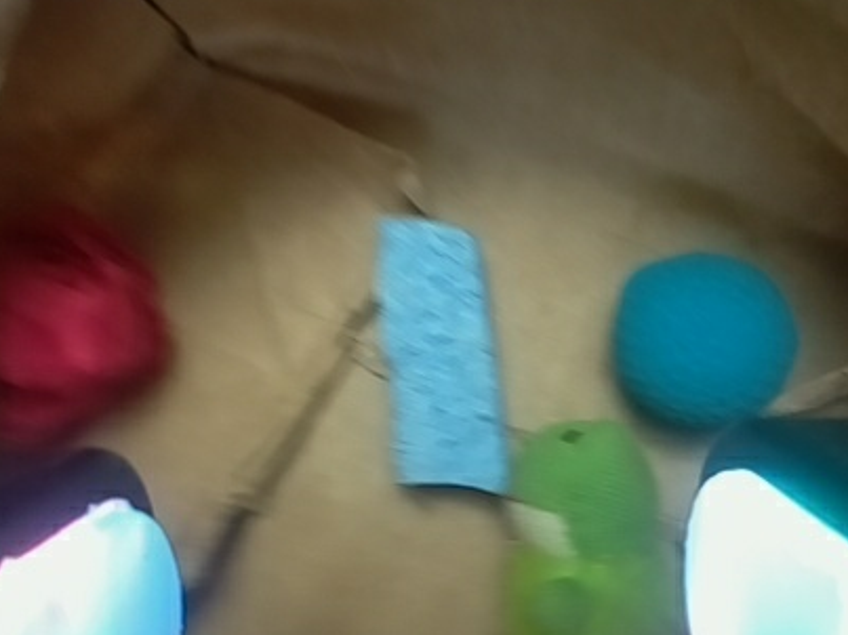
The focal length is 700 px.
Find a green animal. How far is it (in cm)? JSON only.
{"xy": [594, 625], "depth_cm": 13.2}
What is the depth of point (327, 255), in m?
0.20
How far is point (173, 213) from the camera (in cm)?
21.2
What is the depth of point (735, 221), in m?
0.18
